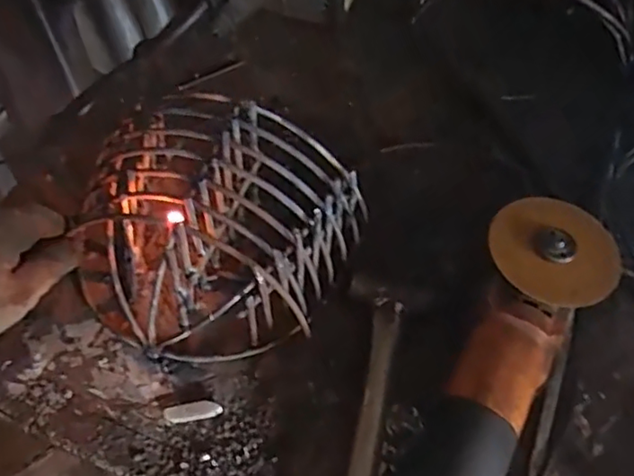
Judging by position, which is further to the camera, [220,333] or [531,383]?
[220,333]

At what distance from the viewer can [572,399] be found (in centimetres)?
46.8

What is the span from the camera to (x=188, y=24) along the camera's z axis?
0.563m

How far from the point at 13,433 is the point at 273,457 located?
1.031 metres

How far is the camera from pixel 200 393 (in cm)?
44.8

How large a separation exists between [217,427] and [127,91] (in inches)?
14.31

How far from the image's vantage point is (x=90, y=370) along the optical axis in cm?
44.9

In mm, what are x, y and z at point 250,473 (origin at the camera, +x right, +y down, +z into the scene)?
(-47, 166, 419)

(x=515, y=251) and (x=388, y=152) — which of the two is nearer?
(x=515, y=251)

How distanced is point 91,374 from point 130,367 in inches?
1.13

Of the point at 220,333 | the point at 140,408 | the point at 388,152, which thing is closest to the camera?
the point at 140,408

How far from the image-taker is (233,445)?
428 millimetres

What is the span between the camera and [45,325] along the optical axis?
46.3 centimetres

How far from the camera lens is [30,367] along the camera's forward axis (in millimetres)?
442

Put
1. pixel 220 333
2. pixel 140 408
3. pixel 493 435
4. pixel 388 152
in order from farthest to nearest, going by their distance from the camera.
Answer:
pixel 388 152, pixel 220 333, pixel 140 408, pixel 493 435

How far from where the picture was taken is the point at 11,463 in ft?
3.922

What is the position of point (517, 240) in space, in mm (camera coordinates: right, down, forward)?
(151, 2, 447)

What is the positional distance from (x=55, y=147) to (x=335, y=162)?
1.129 feet

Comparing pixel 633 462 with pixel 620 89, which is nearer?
pixel 633 462

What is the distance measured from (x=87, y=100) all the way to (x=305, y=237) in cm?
33.2

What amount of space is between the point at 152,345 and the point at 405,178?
11.75 inches

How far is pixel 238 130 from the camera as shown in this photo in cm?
45.2

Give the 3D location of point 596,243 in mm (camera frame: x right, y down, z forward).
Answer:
(206, 4, 438)
